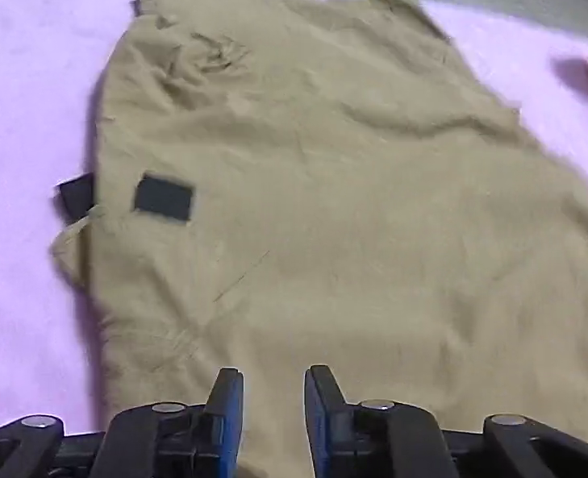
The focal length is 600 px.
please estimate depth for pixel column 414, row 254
11 inches

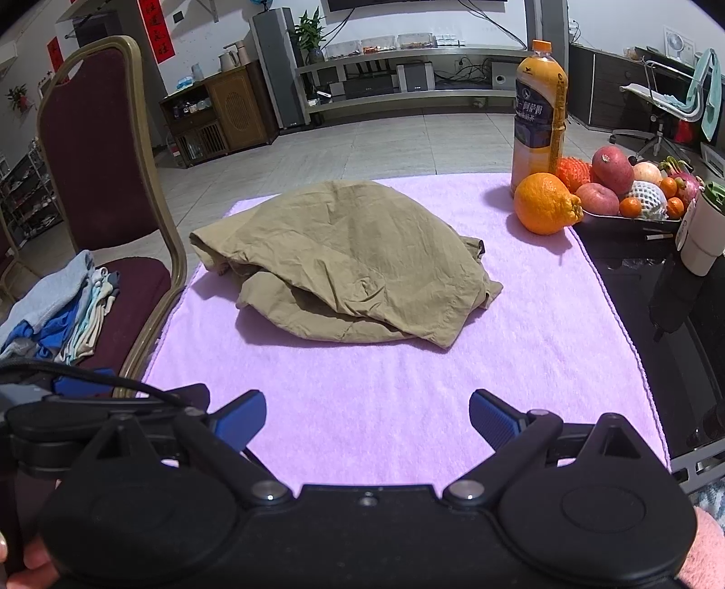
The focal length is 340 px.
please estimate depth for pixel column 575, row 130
64 inches

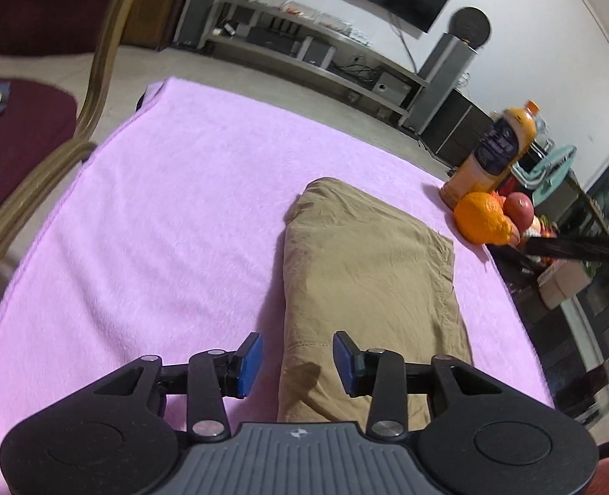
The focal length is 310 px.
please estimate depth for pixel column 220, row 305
9 inches

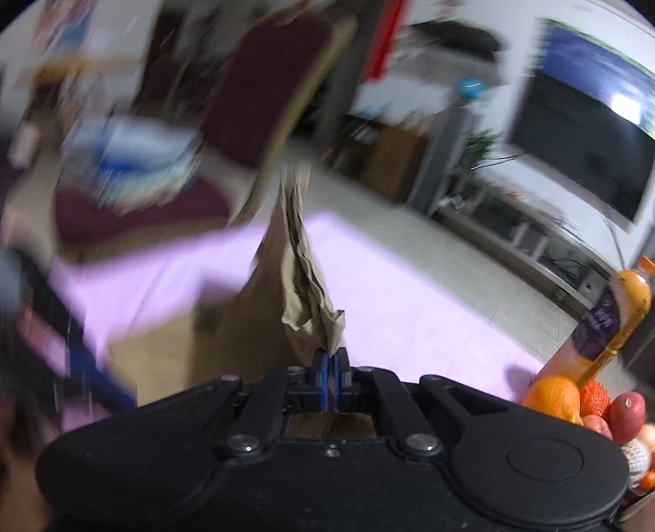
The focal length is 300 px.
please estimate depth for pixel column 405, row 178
87 inches

